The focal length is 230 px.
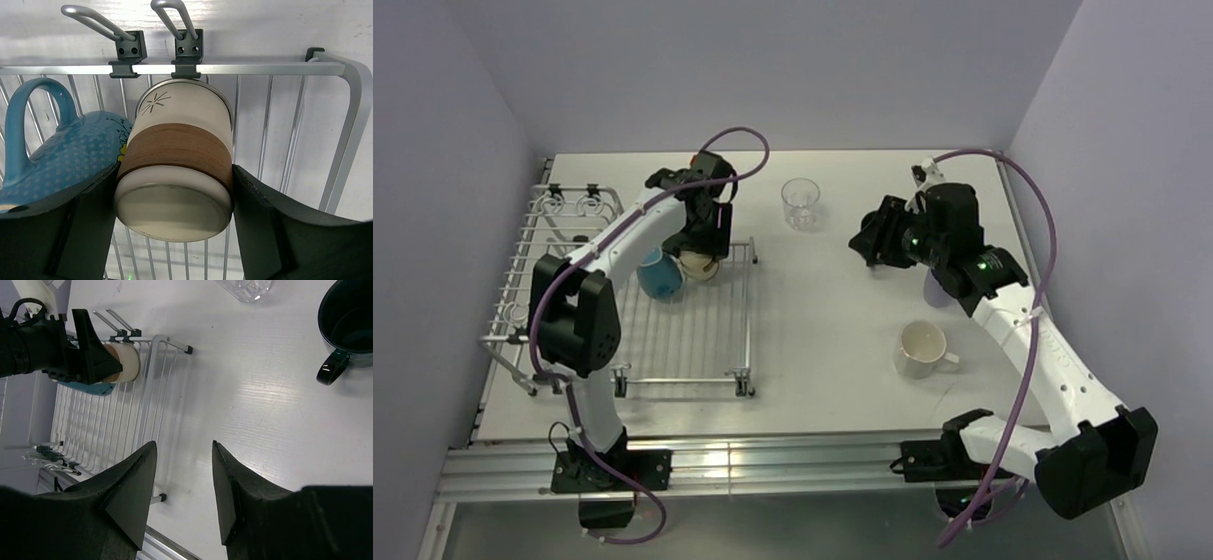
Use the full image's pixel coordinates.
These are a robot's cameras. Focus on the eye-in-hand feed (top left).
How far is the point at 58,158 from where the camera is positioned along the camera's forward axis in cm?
14.4

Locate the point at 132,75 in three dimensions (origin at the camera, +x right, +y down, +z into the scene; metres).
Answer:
(-0.036, -0.046, 0.156)

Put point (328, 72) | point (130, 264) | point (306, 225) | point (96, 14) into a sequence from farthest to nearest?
point (130, 264) > point (328, 72) > point (96, 14) > point (306, 225)

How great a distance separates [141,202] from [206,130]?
0.171 feet

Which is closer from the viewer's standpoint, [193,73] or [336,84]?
[193,73]

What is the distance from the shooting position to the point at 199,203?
4.25 inches

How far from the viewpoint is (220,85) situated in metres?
0.222

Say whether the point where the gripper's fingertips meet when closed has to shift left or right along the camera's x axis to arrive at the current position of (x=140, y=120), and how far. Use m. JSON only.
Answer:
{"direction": "left", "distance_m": 0.022}

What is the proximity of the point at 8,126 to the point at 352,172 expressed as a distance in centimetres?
31.0

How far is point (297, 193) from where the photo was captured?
0.873 ft

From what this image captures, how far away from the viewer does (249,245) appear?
0.347 ft

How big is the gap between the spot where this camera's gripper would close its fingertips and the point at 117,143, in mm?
53

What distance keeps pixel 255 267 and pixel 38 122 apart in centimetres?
28.3

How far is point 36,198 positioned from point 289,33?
0.221 m

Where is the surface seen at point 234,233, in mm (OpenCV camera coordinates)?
(68, 126, 310)

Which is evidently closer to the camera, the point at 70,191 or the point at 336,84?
the point at 70,191

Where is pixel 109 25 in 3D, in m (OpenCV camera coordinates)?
(-0.041, -0.063, 0.122)

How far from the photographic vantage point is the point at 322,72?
13.9 cm

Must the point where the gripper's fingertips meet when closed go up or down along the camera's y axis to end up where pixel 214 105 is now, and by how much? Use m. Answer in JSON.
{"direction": "up", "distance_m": 0.042}

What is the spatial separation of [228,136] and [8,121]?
135 millimetres

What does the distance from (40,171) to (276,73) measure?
0.156 m

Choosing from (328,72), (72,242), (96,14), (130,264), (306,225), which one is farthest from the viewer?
(130,264)

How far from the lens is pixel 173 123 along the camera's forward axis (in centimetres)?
12.6

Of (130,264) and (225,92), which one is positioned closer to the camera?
(225,92)

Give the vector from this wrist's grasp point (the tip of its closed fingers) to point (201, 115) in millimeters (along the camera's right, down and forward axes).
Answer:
(15, -33, -14)

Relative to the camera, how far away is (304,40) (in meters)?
0.194

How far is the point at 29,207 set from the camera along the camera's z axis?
0.253ft
